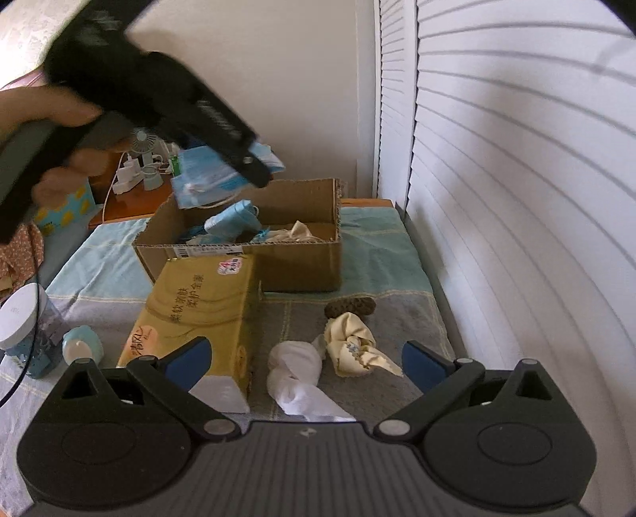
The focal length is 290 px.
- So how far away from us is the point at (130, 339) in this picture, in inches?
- It's about 7.6 in away.
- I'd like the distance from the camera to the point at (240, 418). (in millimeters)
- Looks like 204 mm.
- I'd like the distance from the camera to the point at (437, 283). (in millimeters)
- Roughly 318 mm from the viewpoint.
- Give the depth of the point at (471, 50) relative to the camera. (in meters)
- It's 0.171 m away.
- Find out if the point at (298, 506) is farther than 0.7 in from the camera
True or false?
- True.
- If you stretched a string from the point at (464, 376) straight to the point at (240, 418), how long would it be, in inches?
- roughly 7.1 in
